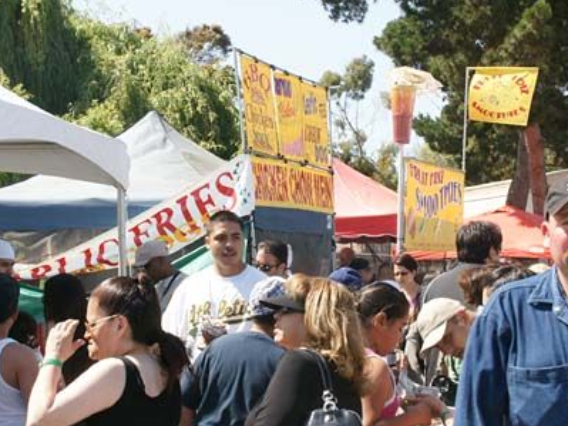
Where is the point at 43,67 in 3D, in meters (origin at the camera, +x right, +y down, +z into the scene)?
(-4.93, -2.97, 21.00)

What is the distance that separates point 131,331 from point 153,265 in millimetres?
3822

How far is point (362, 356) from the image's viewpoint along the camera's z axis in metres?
3.91

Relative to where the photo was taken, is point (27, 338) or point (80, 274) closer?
point (27, 338)

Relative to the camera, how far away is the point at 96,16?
24918 millimetres

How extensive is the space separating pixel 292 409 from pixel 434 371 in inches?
80.9

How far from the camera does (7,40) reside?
20602mm

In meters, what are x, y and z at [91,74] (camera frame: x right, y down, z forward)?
(-4.07, -2.92, 21.77)

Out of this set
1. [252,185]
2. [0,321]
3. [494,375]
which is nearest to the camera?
[494,375]

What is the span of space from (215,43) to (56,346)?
50109 millimetres

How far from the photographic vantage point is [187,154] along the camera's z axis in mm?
13737

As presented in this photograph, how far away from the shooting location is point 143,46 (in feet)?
78.8

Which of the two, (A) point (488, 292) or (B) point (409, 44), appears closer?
(A) point (488, 292)

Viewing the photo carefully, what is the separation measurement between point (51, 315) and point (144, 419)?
1.37m

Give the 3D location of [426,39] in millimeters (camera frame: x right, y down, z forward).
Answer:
(3494, -4275, 25838)

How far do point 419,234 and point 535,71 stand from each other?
5.49 m

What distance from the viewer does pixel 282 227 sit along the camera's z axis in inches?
380

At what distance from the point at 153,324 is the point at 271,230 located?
18.5 feet

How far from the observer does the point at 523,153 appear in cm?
2603

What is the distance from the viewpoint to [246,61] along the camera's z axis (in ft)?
30.6

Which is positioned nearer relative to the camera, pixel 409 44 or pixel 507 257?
pixel 507 257

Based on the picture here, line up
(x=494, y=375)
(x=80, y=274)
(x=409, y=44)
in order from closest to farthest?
(x=494, y=375), (x=80, y=274), (x=409, y=44)

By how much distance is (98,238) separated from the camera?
31.8ft
